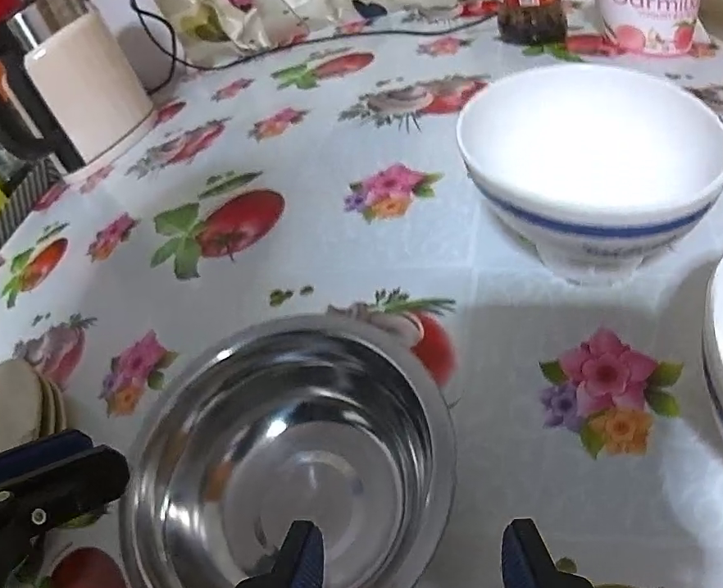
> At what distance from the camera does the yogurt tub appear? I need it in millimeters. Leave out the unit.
325
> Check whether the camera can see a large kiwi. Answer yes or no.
no
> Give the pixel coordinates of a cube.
not in this picture
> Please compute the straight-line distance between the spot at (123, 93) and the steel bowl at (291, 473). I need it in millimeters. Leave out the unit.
524
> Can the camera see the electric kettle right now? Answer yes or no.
yes
